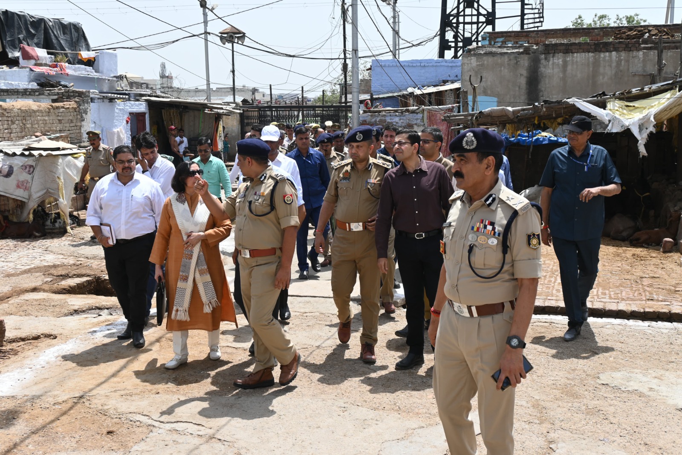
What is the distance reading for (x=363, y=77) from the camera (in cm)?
4678

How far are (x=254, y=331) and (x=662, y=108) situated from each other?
812 centimetres

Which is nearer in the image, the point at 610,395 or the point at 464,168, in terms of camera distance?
the point at 464,168

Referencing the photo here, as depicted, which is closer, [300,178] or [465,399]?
[465,399]

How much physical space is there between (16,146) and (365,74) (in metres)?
40.3

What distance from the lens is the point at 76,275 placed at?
29.2 feet

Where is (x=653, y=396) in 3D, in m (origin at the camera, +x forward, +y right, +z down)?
(4.54, 2.30, 1.24)

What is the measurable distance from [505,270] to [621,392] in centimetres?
238

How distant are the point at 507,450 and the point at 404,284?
7.73 ft

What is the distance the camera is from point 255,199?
4.70 metres

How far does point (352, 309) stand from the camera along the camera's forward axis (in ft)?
23.5

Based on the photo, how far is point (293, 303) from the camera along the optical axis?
7.33m

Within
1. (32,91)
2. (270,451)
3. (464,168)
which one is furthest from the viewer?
(32,91)

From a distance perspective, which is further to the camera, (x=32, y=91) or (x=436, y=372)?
(x=32, y=91)

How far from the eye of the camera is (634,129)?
379 inches

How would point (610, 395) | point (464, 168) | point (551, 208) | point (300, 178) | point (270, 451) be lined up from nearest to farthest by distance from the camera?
point (464, 168), point (270, 451), point (610, 395), point (551, 208), point (300, 178)

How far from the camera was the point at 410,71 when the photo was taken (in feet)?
95.3

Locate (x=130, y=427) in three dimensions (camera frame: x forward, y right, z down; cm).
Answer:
(414, -141, 134)

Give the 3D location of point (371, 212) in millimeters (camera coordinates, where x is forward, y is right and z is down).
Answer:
(5398, 263, -132)

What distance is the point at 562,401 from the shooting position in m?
4.47

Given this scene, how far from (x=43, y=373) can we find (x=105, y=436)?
1517mm

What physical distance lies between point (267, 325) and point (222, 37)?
2187 centimetres

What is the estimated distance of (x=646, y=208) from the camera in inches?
472
